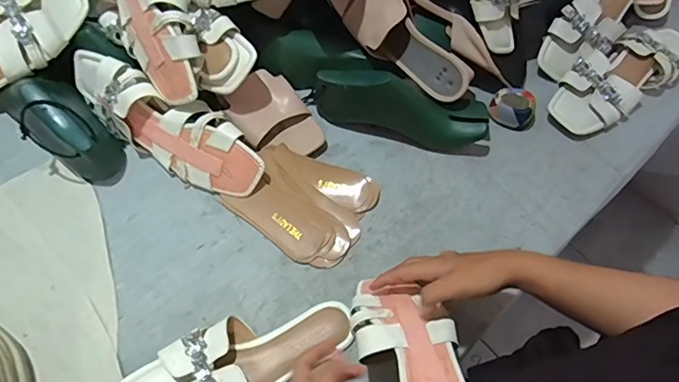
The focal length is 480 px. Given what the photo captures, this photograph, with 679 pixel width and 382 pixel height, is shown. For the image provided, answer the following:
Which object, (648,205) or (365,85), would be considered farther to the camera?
(648,205)

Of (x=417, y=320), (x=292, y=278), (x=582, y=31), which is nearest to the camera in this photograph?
(x=417, y=320)

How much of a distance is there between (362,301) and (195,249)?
0.219m

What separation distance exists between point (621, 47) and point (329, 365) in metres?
0.629

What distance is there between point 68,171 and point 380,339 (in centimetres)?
44.9

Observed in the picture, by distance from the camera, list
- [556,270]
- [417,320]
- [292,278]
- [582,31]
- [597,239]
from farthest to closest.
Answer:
1. [597,239]
2. [582,31]
3. [292,278]
4. [417,320]
5. [556,270]

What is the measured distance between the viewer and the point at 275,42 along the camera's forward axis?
0.646 metres

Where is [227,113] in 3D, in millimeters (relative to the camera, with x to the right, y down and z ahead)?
(-139, -98, 620)

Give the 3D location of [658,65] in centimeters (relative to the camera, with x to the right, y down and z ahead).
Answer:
(47.0, -18.5, 66.1)

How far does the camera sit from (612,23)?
650 millimetres

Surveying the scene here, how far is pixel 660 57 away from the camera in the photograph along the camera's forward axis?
653mm

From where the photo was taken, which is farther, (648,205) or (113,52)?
(648,205)

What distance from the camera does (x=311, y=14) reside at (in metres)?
0.694

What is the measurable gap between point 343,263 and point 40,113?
38.7 cm

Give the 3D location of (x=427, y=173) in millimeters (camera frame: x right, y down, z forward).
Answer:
(120, -24, 639)

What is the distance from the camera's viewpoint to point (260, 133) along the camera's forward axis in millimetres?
639

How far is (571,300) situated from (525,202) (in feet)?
0.698

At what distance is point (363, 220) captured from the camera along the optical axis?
61.7cm

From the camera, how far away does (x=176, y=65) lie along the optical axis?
1.829ft

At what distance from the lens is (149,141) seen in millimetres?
627

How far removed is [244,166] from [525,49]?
0.435 m

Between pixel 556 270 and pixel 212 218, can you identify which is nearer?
pixel 556 270

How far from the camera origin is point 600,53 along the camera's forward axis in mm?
647
